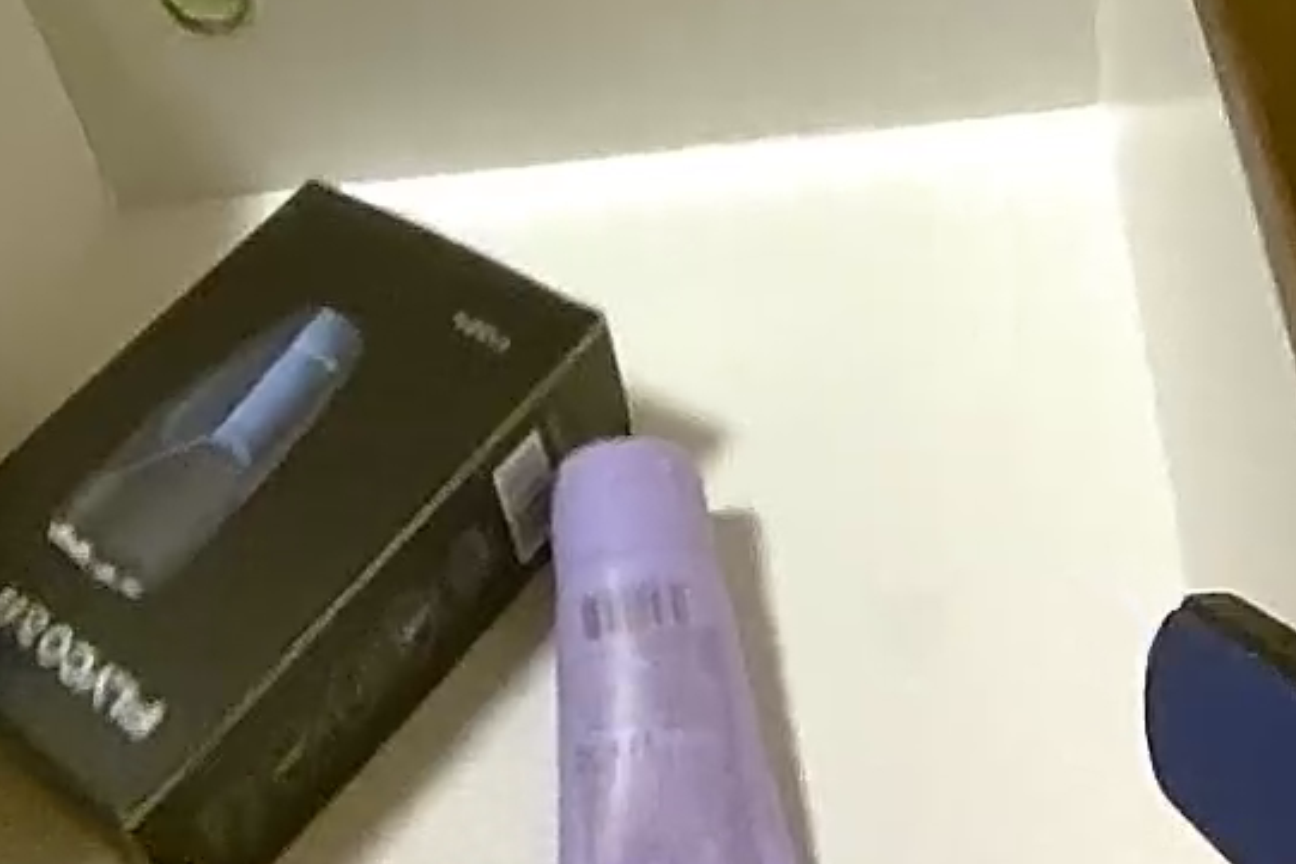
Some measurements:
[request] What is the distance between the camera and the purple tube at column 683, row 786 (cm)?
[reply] 28.5 centimeters, roughly.
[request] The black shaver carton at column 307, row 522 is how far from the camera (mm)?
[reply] That's 307 millimeters.
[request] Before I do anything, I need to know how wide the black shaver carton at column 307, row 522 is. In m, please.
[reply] It measures about 0.089 meters.
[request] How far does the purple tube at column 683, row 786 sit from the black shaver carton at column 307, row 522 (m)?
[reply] That's roughly 0.079 meters.
